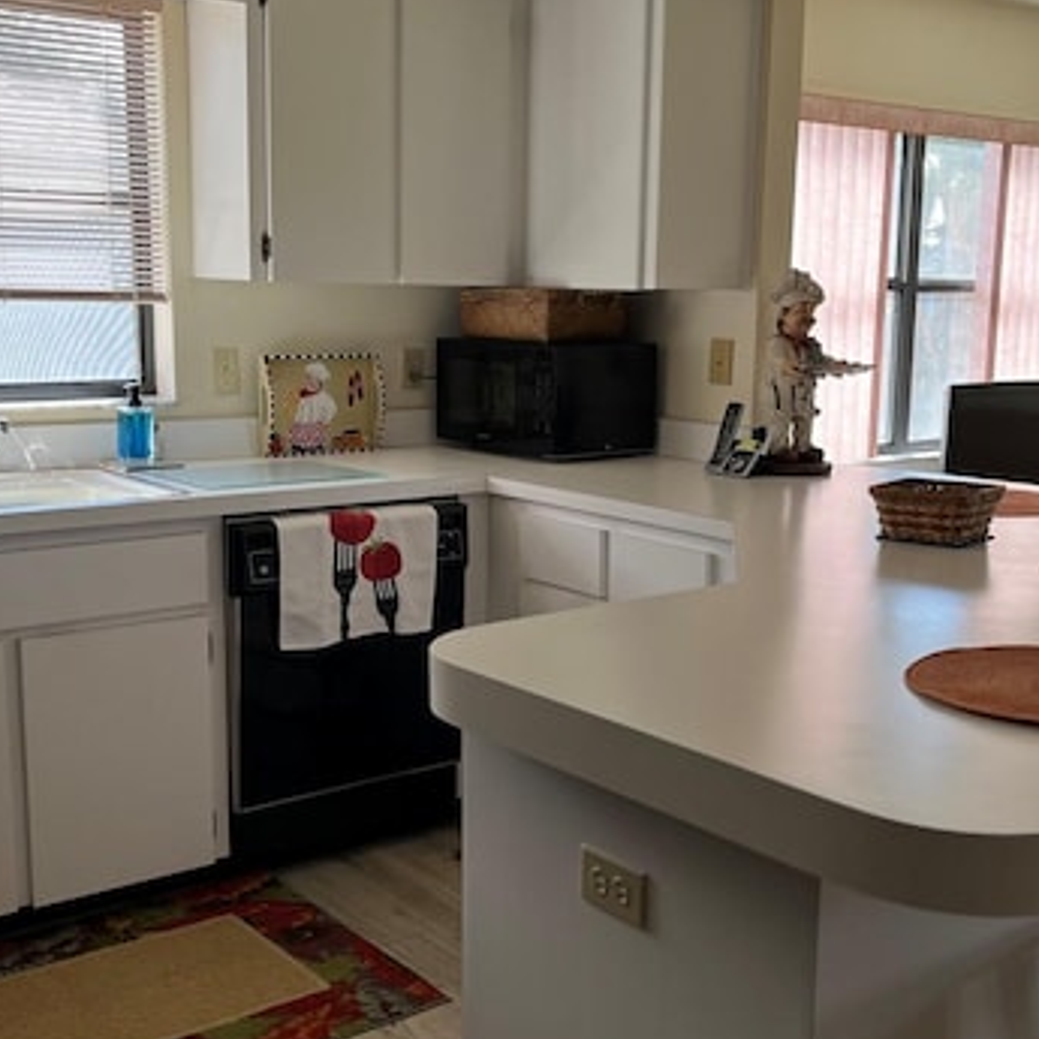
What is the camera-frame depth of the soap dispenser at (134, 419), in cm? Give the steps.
Opposite edges: (135, 382), (135, 466)
Actual span across the line of sight ≈ 20.4 cm
Span in the image = 466 - 382 = 84 px
Focal length ≈ 1460 px
Distance = focal length * actual span / span in the image = 1460 * 20.4 / 84 = 354.6 cm
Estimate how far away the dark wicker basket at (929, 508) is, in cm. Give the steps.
Opposite edges: (869, 488), (1003, 496)
Actual span across the line of sight ≈ 23.0 cm
Span in the image = sqrt((1003 - 869)^2 + (496 - 488)^2) = 134 px
Distance = focal length * actual span / span in the image = 1460 * 23.0 / 134 = 250.6 cm
